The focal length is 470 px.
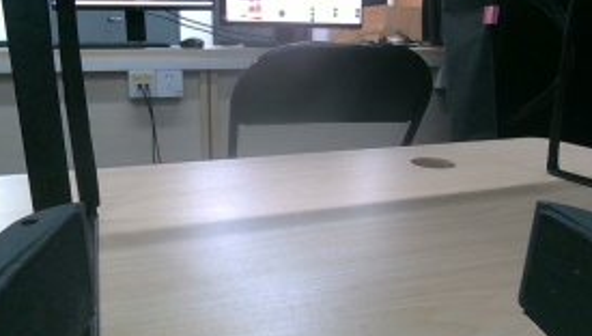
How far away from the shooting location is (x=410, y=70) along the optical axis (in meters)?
0.999

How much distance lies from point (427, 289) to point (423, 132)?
165.2 centimetres

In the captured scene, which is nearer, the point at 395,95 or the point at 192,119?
the point at 395,95

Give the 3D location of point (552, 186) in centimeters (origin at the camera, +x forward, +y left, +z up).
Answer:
(47.1, -24.8, -1.8)

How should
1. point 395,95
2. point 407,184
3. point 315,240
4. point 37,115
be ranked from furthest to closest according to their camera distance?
point 395,95 > point 407,184 > point 315,240 > point 37,115

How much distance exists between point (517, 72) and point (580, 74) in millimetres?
166

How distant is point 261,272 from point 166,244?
7.7cm

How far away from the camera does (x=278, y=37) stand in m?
1.952

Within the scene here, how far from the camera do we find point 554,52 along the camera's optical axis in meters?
1.493

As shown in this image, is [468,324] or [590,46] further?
[590,46]

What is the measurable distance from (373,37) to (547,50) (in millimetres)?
879

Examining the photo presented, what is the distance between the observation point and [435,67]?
1.784m

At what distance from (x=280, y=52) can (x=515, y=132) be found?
3.182ft

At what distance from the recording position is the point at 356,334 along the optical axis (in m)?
0.226

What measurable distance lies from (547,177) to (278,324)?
1.282ft

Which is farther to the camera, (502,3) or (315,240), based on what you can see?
(502,3)

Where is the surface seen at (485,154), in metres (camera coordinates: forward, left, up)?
(0.600, -0.234, 0.017)

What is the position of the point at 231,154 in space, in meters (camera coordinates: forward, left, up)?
(1.085, 0.152, 0.032)

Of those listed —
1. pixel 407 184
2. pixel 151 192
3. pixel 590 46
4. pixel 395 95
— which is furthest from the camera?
pixel 590 46

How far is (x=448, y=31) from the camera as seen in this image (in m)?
1.568

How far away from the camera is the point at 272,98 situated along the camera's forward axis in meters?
0.965

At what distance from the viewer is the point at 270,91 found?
953 millimetres

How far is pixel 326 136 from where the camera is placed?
165.2cm
